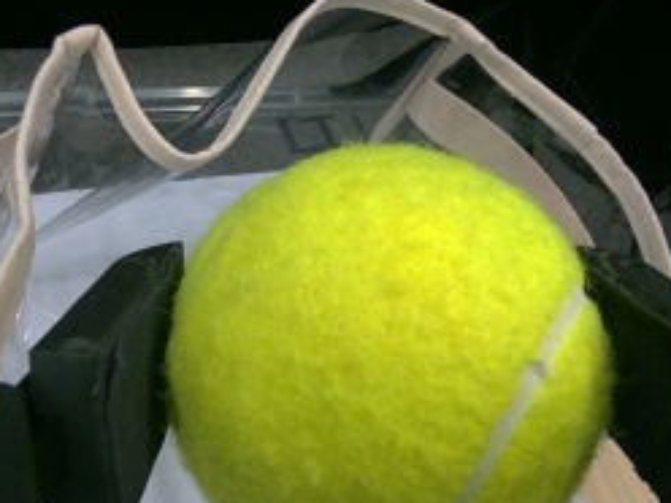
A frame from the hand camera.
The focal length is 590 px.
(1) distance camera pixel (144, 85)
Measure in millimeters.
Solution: 1229 millimetres
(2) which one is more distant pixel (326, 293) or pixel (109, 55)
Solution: Pixel (109, 55)
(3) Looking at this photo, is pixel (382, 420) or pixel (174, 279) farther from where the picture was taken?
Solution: Pixel (174, 279)
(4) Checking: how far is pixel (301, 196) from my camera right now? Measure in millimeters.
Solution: 79 millimetres
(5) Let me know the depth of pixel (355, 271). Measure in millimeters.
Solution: 70 millimetres
